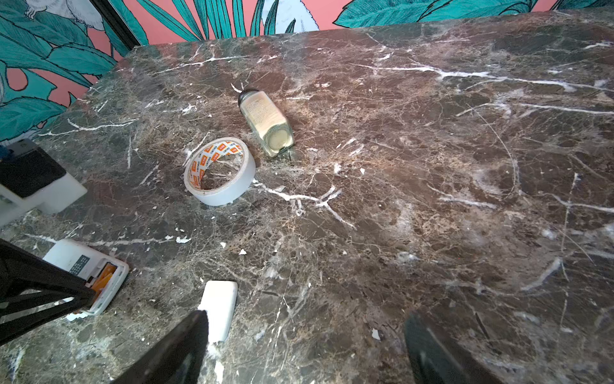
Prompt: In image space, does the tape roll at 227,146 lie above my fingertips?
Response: yes

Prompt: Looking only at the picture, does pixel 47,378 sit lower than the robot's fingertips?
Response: yes

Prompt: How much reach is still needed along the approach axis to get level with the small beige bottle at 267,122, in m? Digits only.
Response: 0.222

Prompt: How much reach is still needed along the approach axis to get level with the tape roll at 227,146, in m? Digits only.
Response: 0.248

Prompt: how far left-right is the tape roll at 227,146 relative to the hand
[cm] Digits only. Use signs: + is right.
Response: -10.7

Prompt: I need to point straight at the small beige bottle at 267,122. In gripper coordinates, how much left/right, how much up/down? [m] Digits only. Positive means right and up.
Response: (-0.043, 0.047)

